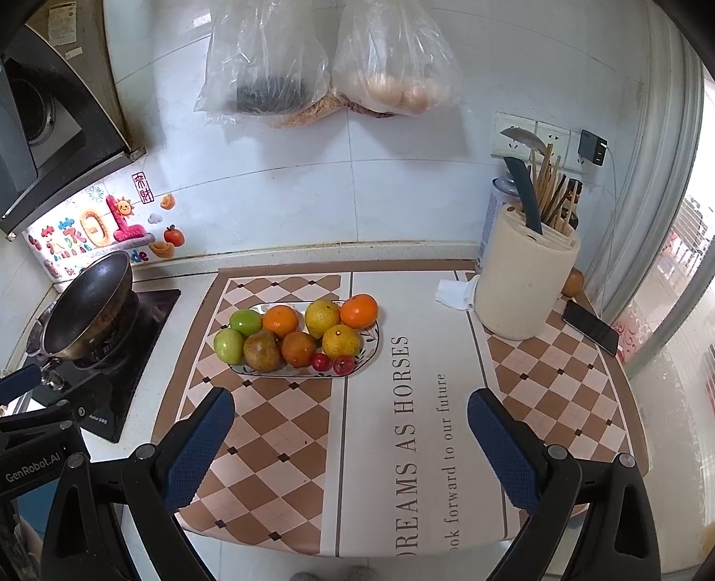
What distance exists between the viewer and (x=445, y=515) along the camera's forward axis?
10.89 inches

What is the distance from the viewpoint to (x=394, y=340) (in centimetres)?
48.8

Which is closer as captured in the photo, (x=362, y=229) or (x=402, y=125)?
(x=402, y=125)

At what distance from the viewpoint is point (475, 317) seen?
1.679ft

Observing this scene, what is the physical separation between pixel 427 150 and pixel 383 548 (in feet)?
2.04

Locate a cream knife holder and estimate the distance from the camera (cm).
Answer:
[522,284], 39.3 cm

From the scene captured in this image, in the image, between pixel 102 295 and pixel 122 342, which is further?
pixel 102 295

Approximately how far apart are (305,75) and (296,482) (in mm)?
563

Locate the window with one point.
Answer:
(685, 278)

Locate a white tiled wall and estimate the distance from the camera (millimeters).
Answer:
[398,187], 530 millimeters

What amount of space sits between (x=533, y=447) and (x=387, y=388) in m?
0.37

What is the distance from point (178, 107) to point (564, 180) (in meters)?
0.66

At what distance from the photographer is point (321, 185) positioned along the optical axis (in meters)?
0.53

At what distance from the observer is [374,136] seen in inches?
17.99

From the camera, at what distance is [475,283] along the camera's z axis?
1.706 ft

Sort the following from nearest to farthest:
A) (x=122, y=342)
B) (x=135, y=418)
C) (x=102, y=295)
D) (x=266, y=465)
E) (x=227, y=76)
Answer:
(x=227, y=76) → (x=266, y=465) → (x=135, y=418) → (x=122, y=342) → (x=102, y=295)

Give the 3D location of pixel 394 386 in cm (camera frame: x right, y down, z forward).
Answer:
(5.7, 14.7, 42.6)

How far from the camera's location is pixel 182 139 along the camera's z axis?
430 millimetres

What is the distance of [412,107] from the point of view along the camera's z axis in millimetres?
332

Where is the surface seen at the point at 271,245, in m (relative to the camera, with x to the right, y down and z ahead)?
(-0.192, -0.102, 0.628)
